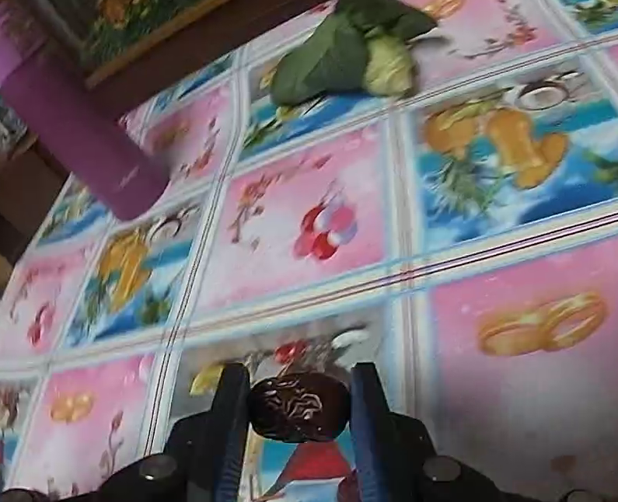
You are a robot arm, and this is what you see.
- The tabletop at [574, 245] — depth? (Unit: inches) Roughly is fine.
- About 7 inches.
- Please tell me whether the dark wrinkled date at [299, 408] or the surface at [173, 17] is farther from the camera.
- The surface at [173, 17].
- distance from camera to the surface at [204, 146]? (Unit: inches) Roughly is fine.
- About 17 inches.
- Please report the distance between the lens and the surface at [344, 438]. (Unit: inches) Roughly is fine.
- About 7 inches.
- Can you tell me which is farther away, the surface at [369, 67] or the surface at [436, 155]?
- The surface at [369, 67].
